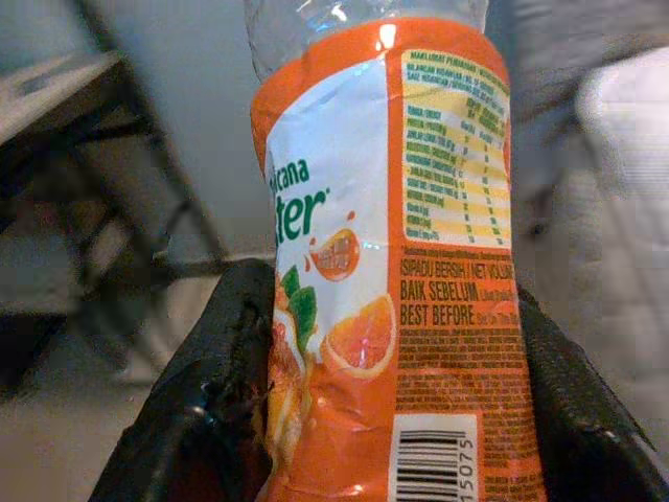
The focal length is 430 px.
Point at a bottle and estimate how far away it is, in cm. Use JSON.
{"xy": [400, 400], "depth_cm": 6.0}
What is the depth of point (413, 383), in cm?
6.1
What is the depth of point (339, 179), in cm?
6.6
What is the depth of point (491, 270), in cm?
6.7
